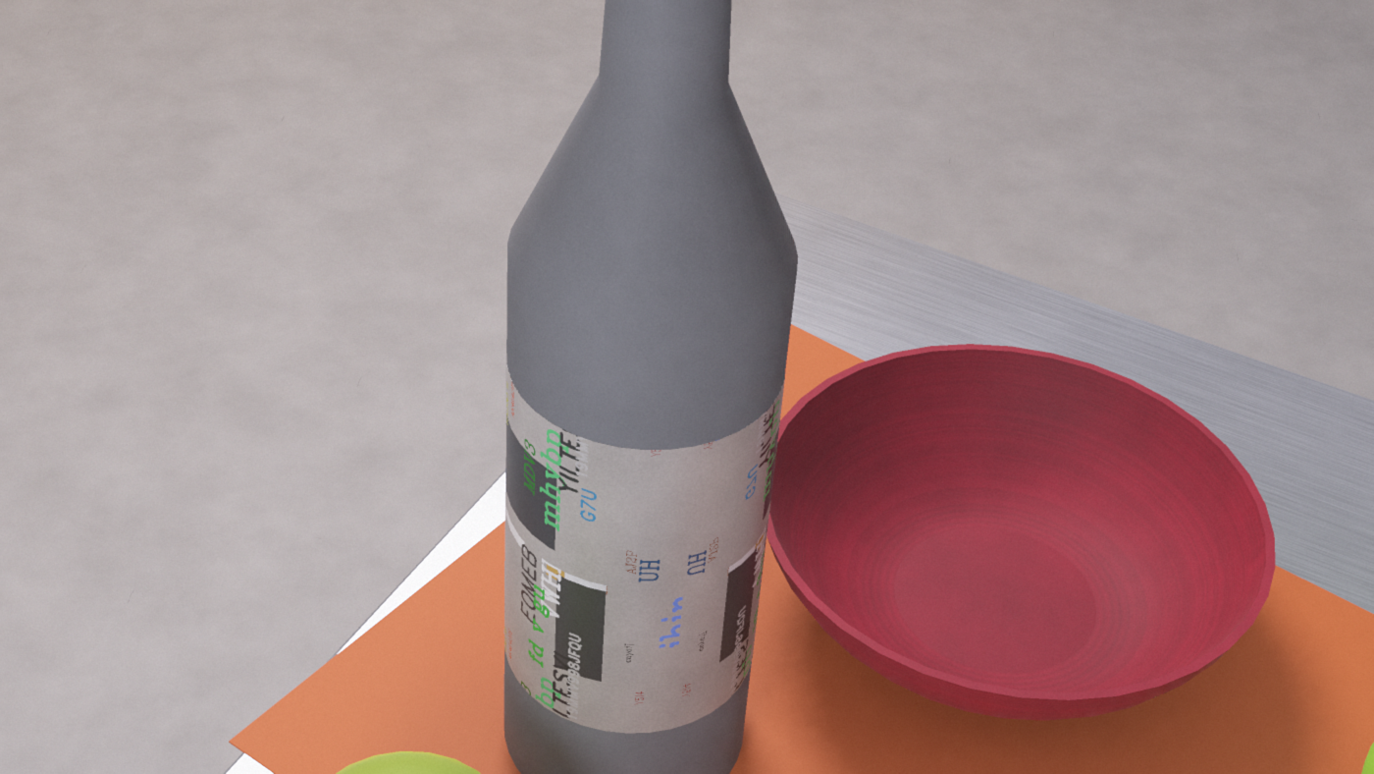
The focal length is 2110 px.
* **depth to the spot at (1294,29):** 230 centimeters
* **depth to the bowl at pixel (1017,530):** 74 centimeters
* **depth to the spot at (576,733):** 62 centimeters
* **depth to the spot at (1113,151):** 209 centimeters
